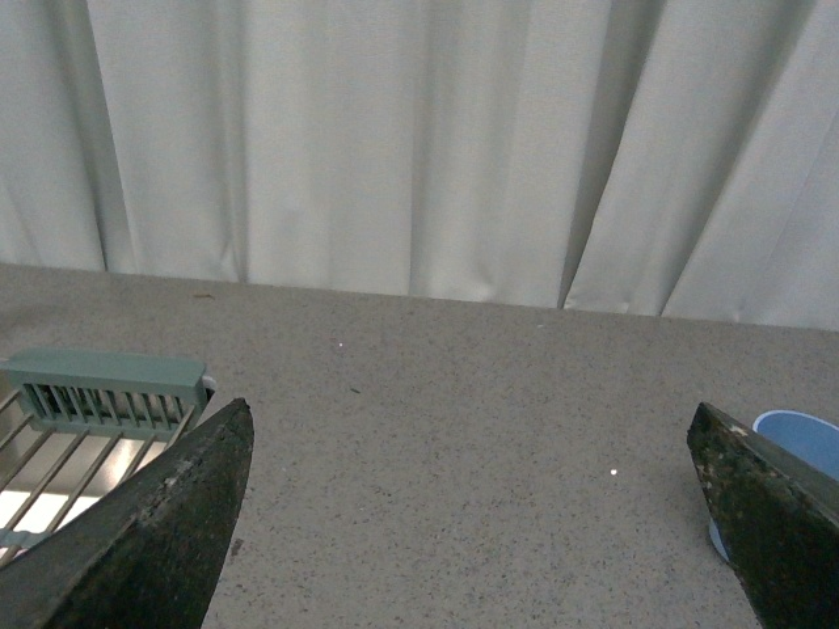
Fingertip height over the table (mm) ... 270
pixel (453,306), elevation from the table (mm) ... 0
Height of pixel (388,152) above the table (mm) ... 180
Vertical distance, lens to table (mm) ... 341
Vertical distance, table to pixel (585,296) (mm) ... 23
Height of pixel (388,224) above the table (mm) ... 96
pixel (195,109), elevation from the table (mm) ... 206
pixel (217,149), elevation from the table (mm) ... 162
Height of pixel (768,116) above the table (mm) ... 248
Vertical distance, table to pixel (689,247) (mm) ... 93
